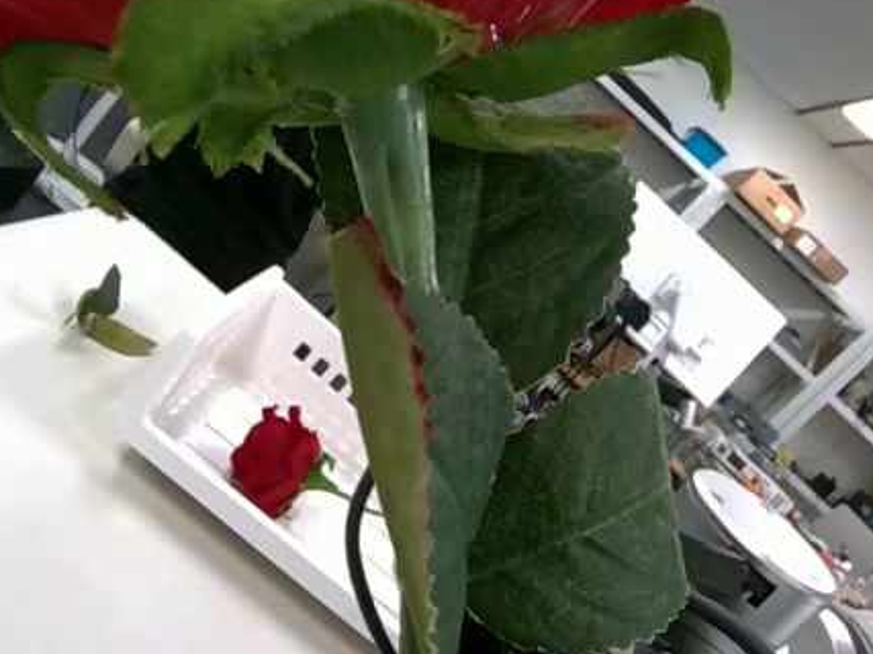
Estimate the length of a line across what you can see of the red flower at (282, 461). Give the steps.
Actual size ≈ 6.0 cm
Opposite edges: (248, 435), (305, 478)
Size in pixels = √((305 - 248)² + (478 - 435)²) = 71 px
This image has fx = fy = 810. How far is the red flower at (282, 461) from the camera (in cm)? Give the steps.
Distance from the camera = focal length × actual size / size in pixels = 810 × 6.0 / 71 = 68.5 cm
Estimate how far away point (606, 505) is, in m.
0.10
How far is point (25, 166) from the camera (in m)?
2.31
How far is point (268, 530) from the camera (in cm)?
61.1
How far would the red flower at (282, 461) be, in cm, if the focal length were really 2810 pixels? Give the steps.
Distance from the camera = focal length × actual size / size in pixels = 2810 × 6.0 / 71 = 237.5 cm
